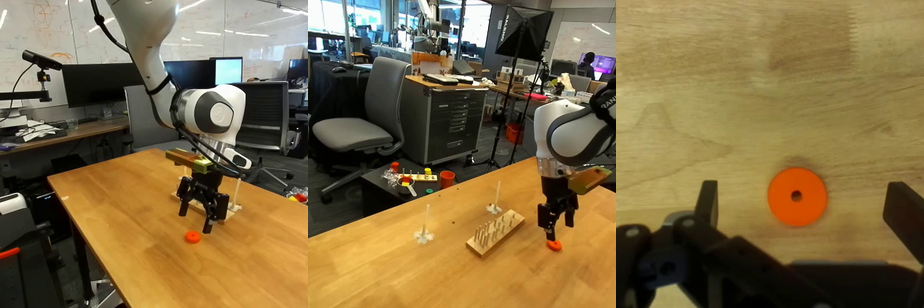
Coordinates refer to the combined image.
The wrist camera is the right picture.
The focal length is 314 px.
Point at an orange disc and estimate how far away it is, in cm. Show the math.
Location: (796, 209)
Endpoints: (767, 198), (828, 195)
Size in pixels = √((828 − 767)² + (198 − 195)²) = 61 px
Real size ≈ 3.9 cm
Distance = focal length × real size / size in pixels = 314 × 3.9 / 61 = 20.1 cm
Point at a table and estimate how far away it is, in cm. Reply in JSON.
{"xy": [724, 106], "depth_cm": 21.3}
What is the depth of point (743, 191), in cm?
20.9
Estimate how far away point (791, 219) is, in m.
0.201
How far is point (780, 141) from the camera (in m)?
0.210
